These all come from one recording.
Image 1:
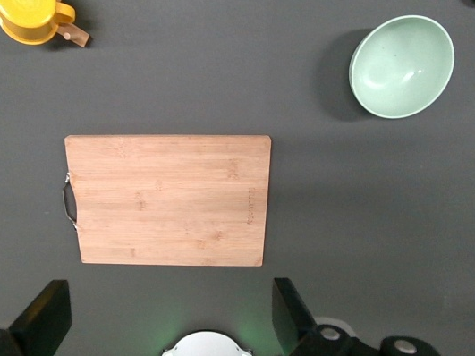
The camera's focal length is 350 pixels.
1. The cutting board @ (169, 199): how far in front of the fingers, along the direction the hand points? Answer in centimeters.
42.0cm.
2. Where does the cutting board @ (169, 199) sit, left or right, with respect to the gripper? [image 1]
Left.
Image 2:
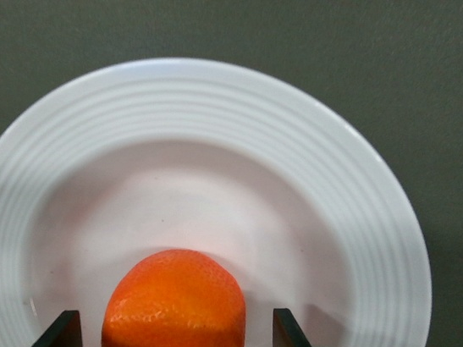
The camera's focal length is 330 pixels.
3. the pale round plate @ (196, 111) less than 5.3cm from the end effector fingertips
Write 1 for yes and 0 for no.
0
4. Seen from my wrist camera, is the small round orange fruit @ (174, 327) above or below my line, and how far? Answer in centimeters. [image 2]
Up by 1.8cm.
